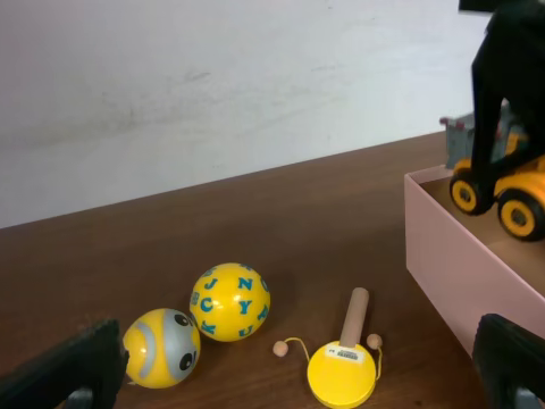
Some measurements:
[request] depth of the point at (385, 197)
Tell me briefly.
[reply] The point at (385, 197) is at a depth of 48 centimeters.
[request] Depth ordering question: the point at (108, 115) in front of the point at (477, 234) relative to the camera?
[reply] No
[request] Depth to the point at (218, 111), please. Use a full sentence.
[reply] The z-distance from the camera to the point at (218, 111) is 57 centimeters.
[request] Compute the depth of the point at (541, 173) in camera coordinates. Use a full sentence.
[reply] The picture puts the point at (541, 173) at a depth of 19 centimeters.
[request] What's the depth of the point at (529, 232) in this frame? Use a full sentence.
[reply] The point at (529, 232) lies at roughly 19 centimeters from the camera.
[request] So is the point at (108, 299) further from the camera than 70 centimeters, would you say?
[reply] No
